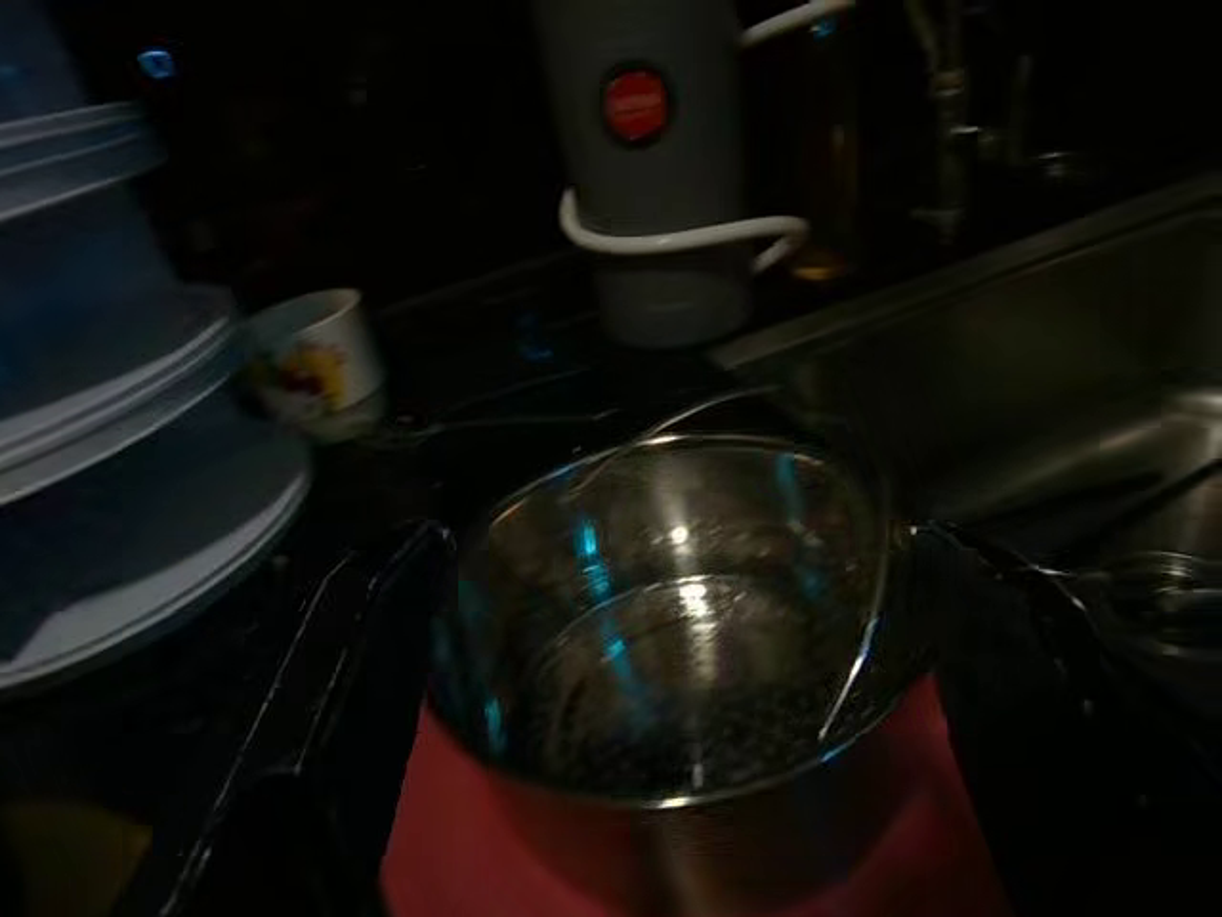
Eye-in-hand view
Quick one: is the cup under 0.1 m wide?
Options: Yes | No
Yes
